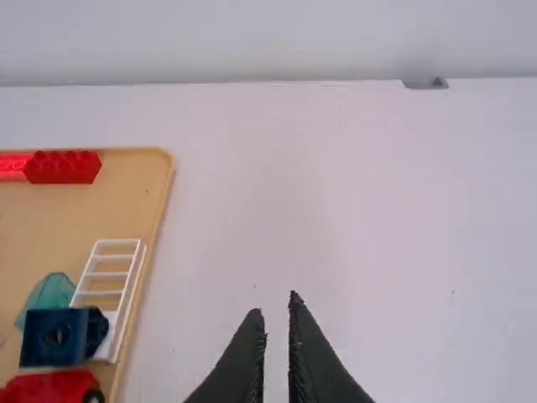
the red brick at [63, 168] z-depth: 13 inches
